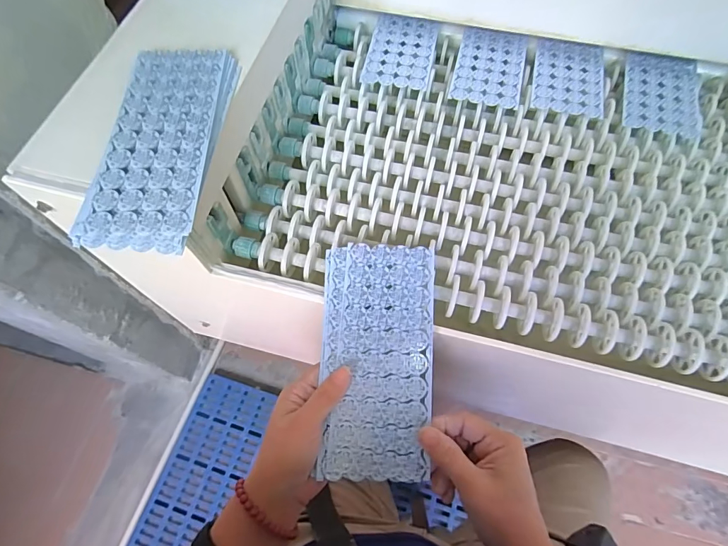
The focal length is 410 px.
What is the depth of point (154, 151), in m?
0.34
